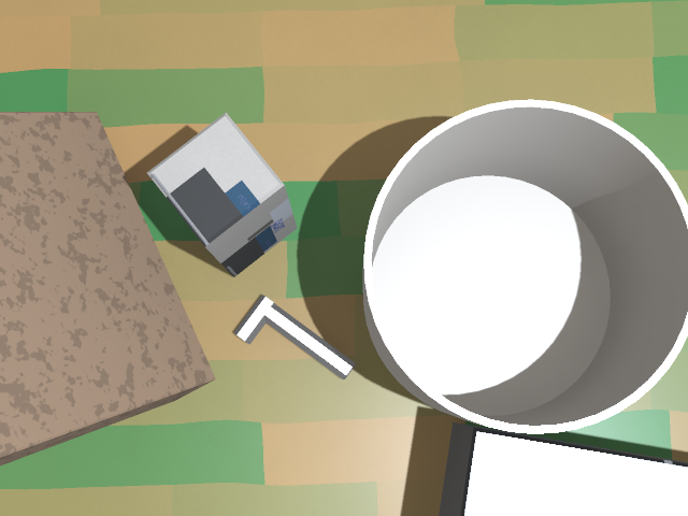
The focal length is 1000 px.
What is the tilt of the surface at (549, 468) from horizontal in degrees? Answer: 0
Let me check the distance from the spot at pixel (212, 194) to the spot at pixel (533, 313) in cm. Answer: 11
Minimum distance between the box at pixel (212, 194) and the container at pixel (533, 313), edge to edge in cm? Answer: 2
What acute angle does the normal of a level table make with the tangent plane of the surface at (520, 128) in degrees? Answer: 1
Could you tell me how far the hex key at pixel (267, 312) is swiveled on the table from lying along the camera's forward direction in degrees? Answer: 52
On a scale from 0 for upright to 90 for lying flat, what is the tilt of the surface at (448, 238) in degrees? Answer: 90
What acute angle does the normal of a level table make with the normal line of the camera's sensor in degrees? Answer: 8
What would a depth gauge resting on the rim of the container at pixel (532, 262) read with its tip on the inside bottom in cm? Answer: 7
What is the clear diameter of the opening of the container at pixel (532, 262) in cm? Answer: 7
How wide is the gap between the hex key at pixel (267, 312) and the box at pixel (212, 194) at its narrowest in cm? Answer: 1
